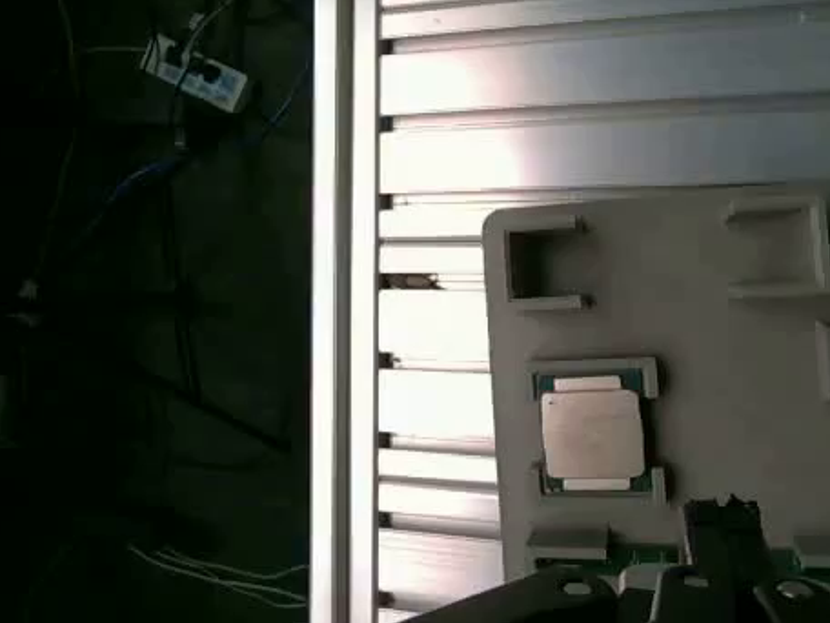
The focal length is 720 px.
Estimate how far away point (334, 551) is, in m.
0.354
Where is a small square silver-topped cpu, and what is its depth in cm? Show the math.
Position in the image: (592, 427)
Edge pixels: (543, 435), (641, 435)
Apparent span = 641 − 543 = 98 px
Real span ≈ 4.2 cm
Distance = focal length × real span ÷ apparent span = 720 × 4.2 ÷ 98 = 30.9 cm
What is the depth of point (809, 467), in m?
0.303
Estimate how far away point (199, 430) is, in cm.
132.2
